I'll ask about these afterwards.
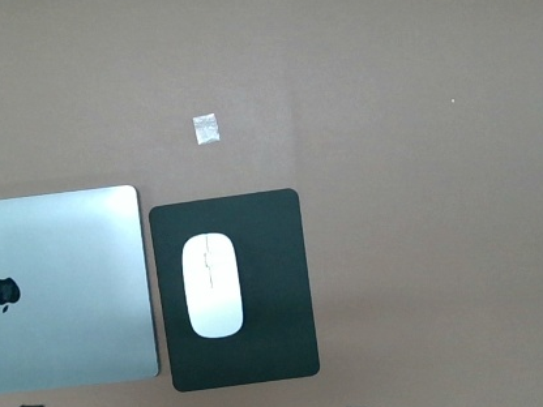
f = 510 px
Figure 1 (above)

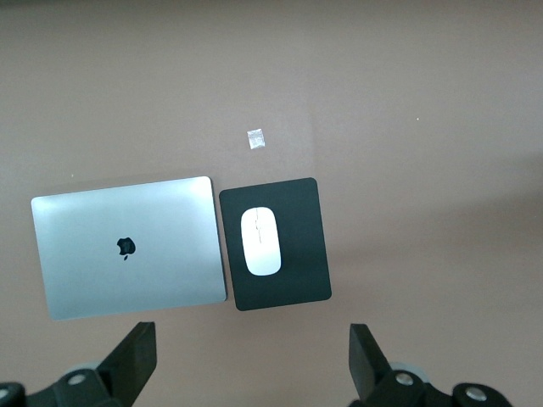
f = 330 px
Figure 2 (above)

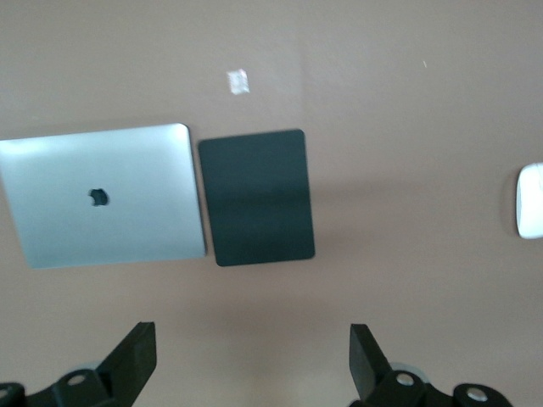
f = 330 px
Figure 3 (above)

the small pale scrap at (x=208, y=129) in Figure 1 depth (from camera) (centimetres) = 54.0
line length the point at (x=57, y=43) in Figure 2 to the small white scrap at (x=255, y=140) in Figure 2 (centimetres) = 36.0
